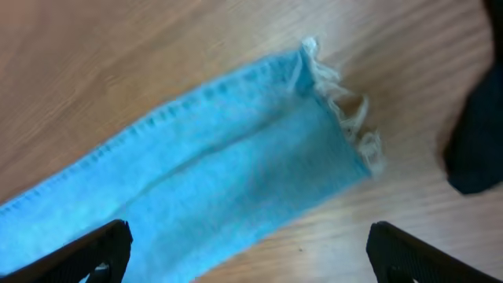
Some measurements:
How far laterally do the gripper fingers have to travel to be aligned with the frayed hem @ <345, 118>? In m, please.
0.078 m right.
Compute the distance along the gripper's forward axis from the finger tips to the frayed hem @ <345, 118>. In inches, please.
4.9 in.
